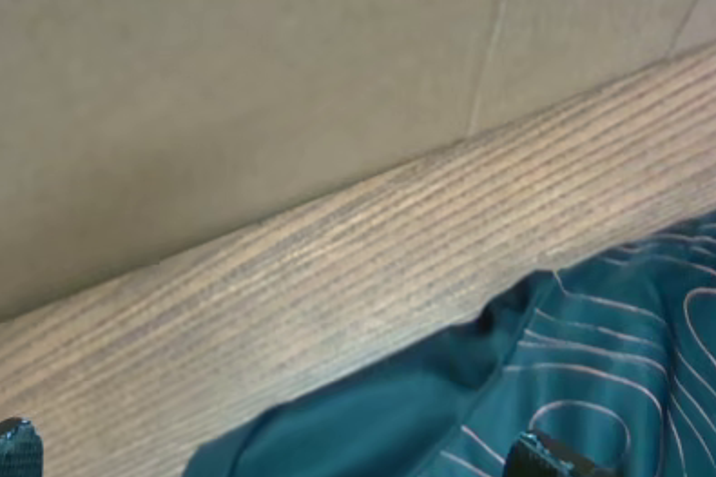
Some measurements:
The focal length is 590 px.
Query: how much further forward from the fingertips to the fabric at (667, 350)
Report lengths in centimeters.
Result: approximately 12.3 cm
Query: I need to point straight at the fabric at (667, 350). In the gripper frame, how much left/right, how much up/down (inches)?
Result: 6.2 in right, 2.8 in down
